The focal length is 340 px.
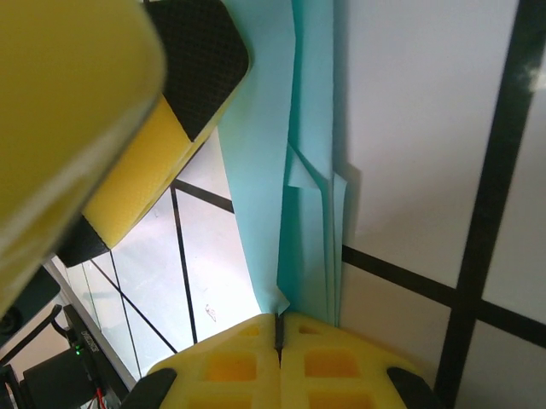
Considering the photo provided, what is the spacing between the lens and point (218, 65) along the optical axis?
67 millimetres

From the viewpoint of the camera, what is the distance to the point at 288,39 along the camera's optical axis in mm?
62

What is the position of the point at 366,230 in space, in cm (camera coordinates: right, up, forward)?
(1.9, -0.4, 6.7)

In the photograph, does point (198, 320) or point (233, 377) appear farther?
point (198, 320)

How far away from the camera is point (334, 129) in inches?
2.59

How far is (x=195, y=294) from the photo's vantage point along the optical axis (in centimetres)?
13.8

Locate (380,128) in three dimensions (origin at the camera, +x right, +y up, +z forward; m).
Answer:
(0.019, 0.014, 0.059)

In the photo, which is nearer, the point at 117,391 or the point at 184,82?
the point at 184,82

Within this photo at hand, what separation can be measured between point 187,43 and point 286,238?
0.154ft

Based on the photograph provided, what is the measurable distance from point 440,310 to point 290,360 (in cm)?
3.0

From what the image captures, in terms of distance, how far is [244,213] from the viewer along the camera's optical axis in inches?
3.45

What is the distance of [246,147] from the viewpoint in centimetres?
7.8

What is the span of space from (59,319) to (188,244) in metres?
0.444

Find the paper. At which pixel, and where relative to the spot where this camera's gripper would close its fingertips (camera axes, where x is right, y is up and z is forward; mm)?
[311,153], offset (6, 45, -25)

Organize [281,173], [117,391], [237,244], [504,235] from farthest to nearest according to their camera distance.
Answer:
1. [117,391]
2. [237,244]
3. [281,173]
4. [504,235]

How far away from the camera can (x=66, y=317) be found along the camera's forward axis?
1.436 feet

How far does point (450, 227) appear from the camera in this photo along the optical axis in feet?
0.180

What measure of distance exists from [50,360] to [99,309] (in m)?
0.119
